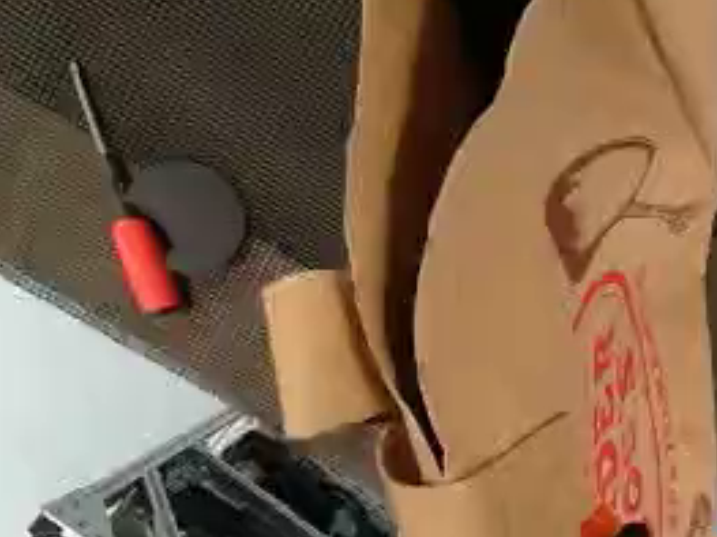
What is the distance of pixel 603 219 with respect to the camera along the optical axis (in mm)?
158

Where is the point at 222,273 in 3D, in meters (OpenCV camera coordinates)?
(-0.092, 0.008, 0.522)

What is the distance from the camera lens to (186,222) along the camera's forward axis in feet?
1.673

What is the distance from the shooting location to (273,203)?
512mm

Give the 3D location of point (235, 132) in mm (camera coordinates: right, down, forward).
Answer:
(-76, -88, 515)

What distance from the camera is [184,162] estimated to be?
20.29 inches

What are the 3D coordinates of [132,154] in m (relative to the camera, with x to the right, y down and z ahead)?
(-0.144, -0.071, 0.530)

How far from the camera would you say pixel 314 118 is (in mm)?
505

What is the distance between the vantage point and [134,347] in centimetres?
54.1

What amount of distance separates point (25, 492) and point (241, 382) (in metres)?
0.942

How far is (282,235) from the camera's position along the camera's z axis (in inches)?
20.14

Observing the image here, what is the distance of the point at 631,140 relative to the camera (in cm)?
15.5

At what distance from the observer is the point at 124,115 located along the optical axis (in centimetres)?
53.0
